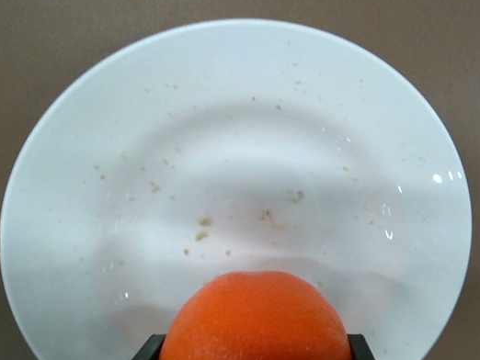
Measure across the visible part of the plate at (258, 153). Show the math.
Real size ≈ 21.3 cm
Edge pixels: (1, 214), (467, 189)
Size in pixels = √((467 - 1)² + (214 - 189)²) = 467 px
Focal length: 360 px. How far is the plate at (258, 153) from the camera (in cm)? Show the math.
Distance = focal length × real size / size in pixels = 360 × 21.3 / 467 = 16.4 cm
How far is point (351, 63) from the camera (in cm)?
14.9
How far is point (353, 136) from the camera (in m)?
0.17
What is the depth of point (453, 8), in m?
0.18
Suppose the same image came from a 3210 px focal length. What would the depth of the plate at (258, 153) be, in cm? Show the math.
Distance = focal length × real size / size in pixels = 3210 × 21.3 / 467 = 146.4 cm
